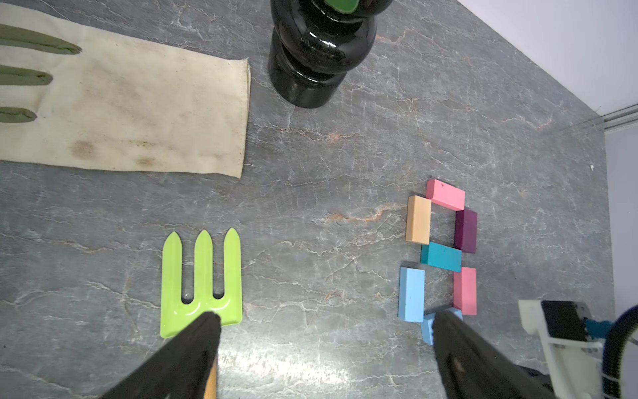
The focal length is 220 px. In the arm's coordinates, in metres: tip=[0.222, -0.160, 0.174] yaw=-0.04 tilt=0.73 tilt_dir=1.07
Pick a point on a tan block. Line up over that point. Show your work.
Tan block: pixel (419, 205)
Spot straight below the gripper: (265, 271)
Offset right in the picture ≈ 0.204 m
Offset up in the picture ≈ 0.074 m
Picture right, in the arm's axes = (cos(yaw), sin(yaw)) = (cos(-0.04), sin(-0.04)) = (0.999, -0.040)
Picture up, in the arm's axes = (-sin(yaw), cos(yaw)) = (0.040, 0.999)
Move = offset right × picture right + offset up × picture up = 0.204 × (0.999, -0.040) + 0.074 × (0.040, 0.999) = (0.207, 0.066) m
Goal = tip + move = (0.222, -0.160) + (0.207, 0.066) = (0.429, -0.094) m
Length of the move = √(0.207² + 0.066²) = 0.217 m
Lined up before moving (within 0.02 m)? 0.217 ≥ 0.02, so no
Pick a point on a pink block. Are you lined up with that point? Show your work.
Pink block: pixel (446, 196)
Spot straight below the gripper: (265, 271)
Offset right in the picture ≈ 0.255 m
Offset up in the picture ≈ 0.090 m
Picture right, in the arm's axes = (cos(yaw), sin(yaw)) = (cos(-0.04), sin(-0.04)) = (0.999, -0.040)
Picture up, in the arm's axes = (-sin(yaw), cos(yaw)) = (0.040, 0.999)
Move = offset right × picture right + offset up × picture up = 0.255 × (0.999, -0.040) + 0.090 × (0.040, 0.999) = (0.258, 0.080) m
Goal = tip + move = (0.222, -0.160) + (0.258, 0.080) = (0.480, -0.080) m
Length of the move = √(0.258² + 0.080²) = 0.270 m
Lined up (within 0.02 m)? 0.270 ≥ 0.02, so no
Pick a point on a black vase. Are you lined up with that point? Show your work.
Black vase: pixel (322, 42)
Spot straight below the gripper: (265, 271)
Offset right in the picture ≈ 0.028 m
Offset up in the picture ≈ 0.193 m
Picture right, in the arm's axes = (cos(yaw), sin(yaw)) = (cos(-0.04), sin(-0.04)) = (0.999, -0.040)
Picture up, in the arm's axes = (-sin(yaw), cos(yaw)) = (0.040, 0.999)
Move = offset right × picture right + offset up × picture up = 0.028 × (0.999, -0.040) + 0.193 × (0.040, 0.999) = (0.036, 0.192) m
Goal = tip + move = (0.222, -0.160) + (0.036, 0.192) = (0.258, 0.032) m
Length of the move = √(0.036² + 0.192²) = 0.195 m
Lined up (within 0.02 m)? 0.195 ≥ 0.02, so no
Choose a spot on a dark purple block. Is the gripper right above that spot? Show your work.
Dark purple block: pixel (466, 216)
Spot straight below the gripper: (265, 271)
Offset right in the picture ≈ 0.292 m
Offset up in the picture ≈ 0.062 m
Picture right, in the arm's axes = (cos(yaw), sin(yaw)) = (cos(-0.04), sin(-0.04)) = (0.999, -0.040)
Picture up, in the arm's axes = (-sin(yaw), cos(yaw)) = (0.040, 0.999)
Move = offset right × picture right + offset up × picture up = 0.292 × (0.999, -0.040) + 0.062 × (0.040, 0.999) = (0.294, 0.050) m
Goal = tip + move = (0.222, -0.160) + (0.294, 0.050) = (0.516, -0.110) m
Length of the move = √(0.294² + 0.050²) = 0.298 m
Lined up (within 0.02 m)? 0.298 ≥ 0.02, so no
